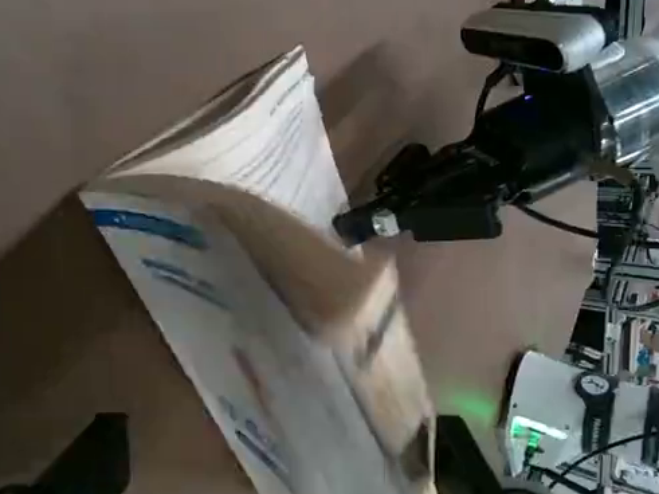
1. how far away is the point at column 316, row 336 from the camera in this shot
About 150 millimetres
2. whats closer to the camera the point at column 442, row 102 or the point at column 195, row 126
The point at column 195, row 126
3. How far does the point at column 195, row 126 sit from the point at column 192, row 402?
About 150 millimetres
